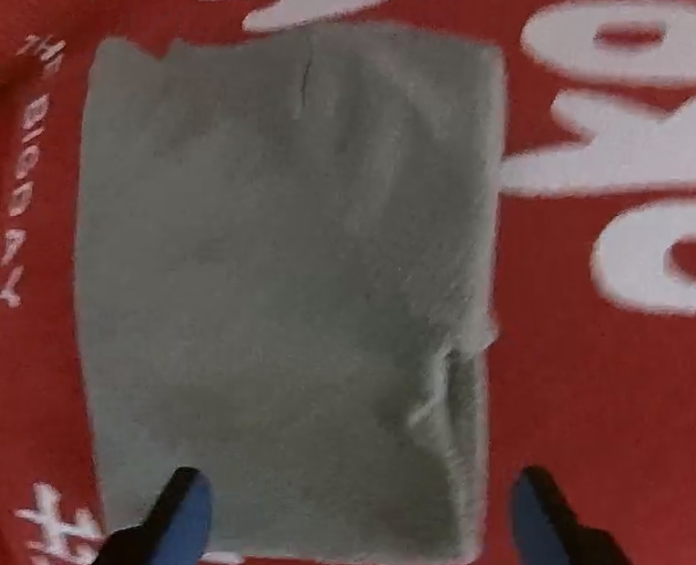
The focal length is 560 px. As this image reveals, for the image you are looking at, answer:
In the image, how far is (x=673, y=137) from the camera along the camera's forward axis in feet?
0.90

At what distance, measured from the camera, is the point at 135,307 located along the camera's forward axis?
28.0cm

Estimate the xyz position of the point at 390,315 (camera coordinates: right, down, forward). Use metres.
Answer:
(0.019, 0.015, 0.250)

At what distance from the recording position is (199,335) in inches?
10.69

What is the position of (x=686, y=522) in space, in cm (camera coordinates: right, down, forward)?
(17.9, 12.3, 23.8)

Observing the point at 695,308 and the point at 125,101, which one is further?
the point at 125,101

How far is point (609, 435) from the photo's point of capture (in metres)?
0.26

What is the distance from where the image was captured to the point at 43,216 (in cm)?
40.3

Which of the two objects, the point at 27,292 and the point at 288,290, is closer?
the point at 288,290

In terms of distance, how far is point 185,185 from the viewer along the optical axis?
288 millimetres

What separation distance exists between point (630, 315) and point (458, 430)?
10.8 cm

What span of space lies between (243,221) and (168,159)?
63 mm

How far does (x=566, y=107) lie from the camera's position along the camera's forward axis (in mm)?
295

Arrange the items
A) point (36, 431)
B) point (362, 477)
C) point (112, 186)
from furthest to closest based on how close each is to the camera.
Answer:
point (36, 431) → point (112, 186) → point (362, 477)

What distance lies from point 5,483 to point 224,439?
0.26 metres

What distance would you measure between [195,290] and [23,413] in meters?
0.22

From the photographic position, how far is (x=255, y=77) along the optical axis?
30.4 centimetres

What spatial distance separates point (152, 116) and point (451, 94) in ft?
0.56

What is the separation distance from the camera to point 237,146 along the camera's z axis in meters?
0.29

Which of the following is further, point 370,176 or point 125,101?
point 125,101

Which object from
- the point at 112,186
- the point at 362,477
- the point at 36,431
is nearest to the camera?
the point at 362,477

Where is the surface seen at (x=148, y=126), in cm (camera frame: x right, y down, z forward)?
(-11.6, -9.2, 30.6)

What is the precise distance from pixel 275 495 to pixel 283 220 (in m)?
0.13
